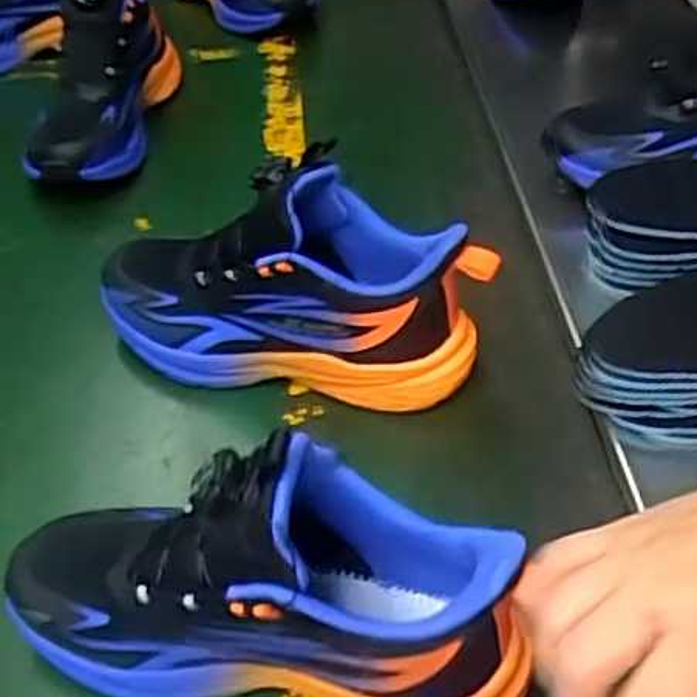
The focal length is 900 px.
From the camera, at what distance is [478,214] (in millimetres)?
713

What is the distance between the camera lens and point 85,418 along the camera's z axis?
22.56 inches

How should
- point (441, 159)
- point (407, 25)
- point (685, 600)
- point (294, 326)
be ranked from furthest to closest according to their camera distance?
point (407, 25) > point (441, 159) > point (294, 326) > point (685, 600)

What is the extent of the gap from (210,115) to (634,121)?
15.72 inches

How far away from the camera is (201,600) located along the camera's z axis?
1.223ft

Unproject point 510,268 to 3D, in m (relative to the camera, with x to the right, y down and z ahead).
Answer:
(0.116, -0.058, 0.648)

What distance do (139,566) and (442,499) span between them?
20.5 centimetres

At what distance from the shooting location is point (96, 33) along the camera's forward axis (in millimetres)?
777

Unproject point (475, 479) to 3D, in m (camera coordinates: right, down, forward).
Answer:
(0.077, 0.079, 0.548)

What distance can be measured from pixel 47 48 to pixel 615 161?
63.9cm

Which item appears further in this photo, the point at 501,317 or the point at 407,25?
the point at 407,25

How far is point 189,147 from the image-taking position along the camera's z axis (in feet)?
2.664

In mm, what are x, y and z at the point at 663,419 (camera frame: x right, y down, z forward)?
(174, 39, 498)

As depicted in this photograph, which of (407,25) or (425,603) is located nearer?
(425,603)

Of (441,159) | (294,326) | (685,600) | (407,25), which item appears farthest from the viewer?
(407,25)

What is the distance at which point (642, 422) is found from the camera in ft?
1.641

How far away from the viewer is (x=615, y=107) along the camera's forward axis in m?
0.660

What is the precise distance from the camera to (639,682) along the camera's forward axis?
10.97 inches

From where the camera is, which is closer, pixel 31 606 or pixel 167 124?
pixel 31 606

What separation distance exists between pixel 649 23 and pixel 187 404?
1.079 meters

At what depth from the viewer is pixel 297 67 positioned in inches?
35.40

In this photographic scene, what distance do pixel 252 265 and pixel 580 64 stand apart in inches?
38.24

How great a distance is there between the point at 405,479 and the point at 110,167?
36.2cm
